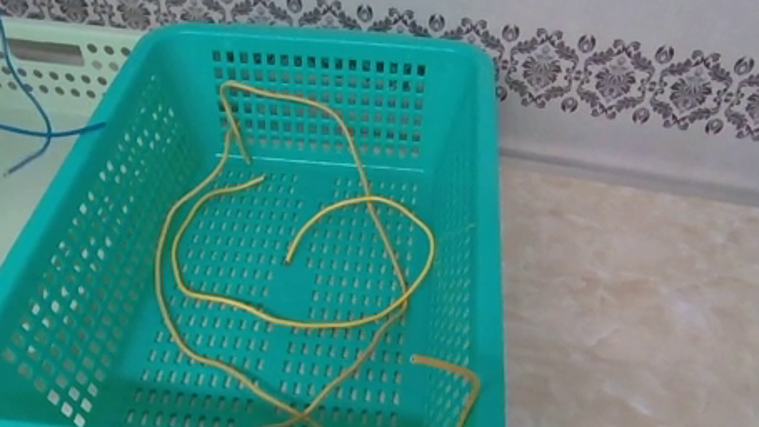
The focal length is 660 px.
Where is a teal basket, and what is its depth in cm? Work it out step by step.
Pixel: (47, 371)
Edge pixels: (17, 240), (502, 271)
Apparent size = √((502 − 17)² + (271 − 240)²) = 486 px
Actual size ≈ 26.2 cm
Distance from the camera = focal length × actual size / apparent size = 660 × 26.2 / 486 = 35.6 cm
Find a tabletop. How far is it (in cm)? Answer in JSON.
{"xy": [681, 354], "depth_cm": 44.6}
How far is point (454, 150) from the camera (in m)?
0.481
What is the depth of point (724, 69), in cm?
50.1
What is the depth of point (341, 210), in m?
0.517
